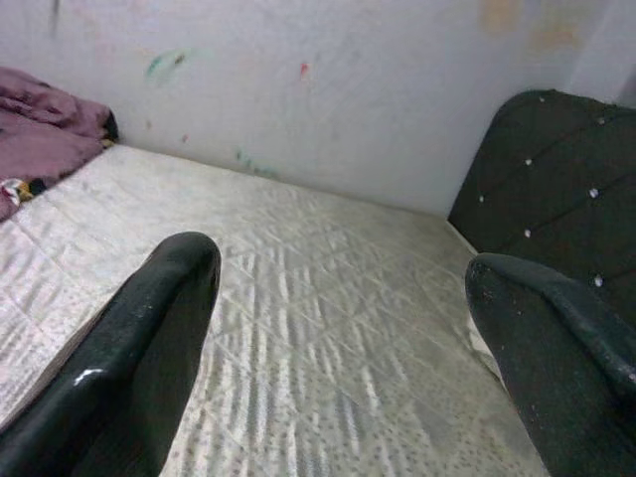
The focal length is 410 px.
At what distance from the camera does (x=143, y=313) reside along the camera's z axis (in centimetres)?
6.7

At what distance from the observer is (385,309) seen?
3.038 ft

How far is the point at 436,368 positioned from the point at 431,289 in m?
0.316

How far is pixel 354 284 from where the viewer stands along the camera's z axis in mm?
983

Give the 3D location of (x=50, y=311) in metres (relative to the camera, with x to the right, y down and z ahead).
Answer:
(-0.430, 0.119, 0.641)

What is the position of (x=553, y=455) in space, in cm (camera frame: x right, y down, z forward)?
(4.2, 4.0, 7.3)

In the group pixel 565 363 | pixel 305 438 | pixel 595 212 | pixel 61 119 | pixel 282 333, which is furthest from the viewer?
pixel 61 119

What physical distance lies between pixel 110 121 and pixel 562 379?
1.443m

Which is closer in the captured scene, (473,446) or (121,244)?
(473,446)

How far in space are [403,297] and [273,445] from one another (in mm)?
547

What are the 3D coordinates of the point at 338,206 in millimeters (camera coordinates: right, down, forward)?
(63, -108, 1420)

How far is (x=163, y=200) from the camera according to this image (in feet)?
3.541

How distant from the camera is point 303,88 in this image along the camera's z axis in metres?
1.365

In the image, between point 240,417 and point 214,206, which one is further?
point 214,206

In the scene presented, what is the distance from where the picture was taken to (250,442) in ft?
1.769

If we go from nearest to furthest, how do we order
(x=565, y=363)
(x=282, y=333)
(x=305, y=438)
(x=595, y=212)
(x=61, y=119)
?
(x=565, y=363)
(x=305, y=438)
(x=282, y=333)
(x=595, y=212)
(x=61, y=119)

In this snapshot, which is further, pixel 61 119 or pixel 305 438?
pixel 61 119

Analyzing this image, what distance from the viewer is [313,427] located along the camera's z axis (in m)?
0.589

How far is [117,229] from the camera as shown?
89.9 centimetres

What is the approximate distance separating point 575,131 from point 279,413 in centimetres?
108.8

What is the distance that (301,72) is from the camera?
4.399 feet

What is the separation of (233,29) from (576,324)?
4.603ft

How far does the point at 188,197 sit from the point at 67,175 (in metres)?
0.302
